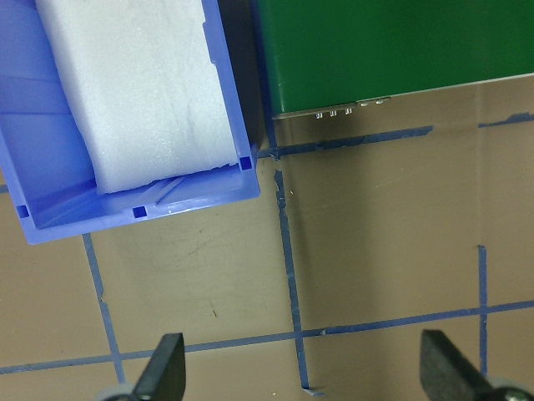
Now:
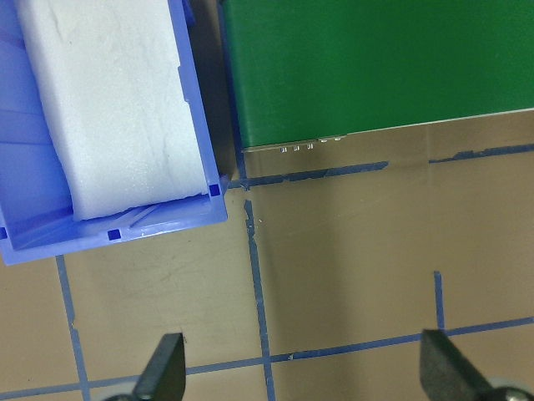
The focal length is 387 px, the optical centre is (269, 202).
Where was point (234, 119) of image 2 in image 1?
[262, 81]
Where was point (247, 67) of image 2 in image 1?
[278, 21]
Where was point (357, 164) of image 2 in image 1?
[398, 129]
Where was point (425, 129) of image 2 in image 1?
[475, 89]
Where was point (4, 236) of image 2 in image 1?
[26, 215]
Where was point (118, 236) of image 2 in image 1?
[144, 214]
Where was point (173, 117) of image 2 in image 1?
[197, 81]
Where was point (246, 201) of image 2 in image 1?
[276, 172]
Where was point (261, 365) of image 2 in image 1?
[293, 340]
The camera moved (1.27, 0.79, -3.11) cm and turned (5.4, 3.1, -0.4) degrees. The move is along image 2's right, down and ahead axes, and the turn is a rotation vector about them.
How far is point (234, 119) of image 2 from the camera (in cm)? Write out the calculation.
Same point in image 1: (262, 81)
Lens distortion: small
Without the rotation = (262, 81) rotated by (-5.4, -3.1, 0.4) degrees = (242, 120)
Parallax in x = 242 − 234 = 8 px, too small to triangulate
Estimated depth ≈ 47.3 cm
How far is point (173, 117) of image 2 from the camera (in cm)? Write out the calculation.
Same point in image 1: (197, 81)
Lens distortion: small
Without the rotation = (197, 81) rotated by (-5.4, -3.1, 0.4) degrees = (178, 118)
Parallax in x = 178 − 173 = 5 px, too small to triangulate
Estimated depth ≈ 43.8 cm
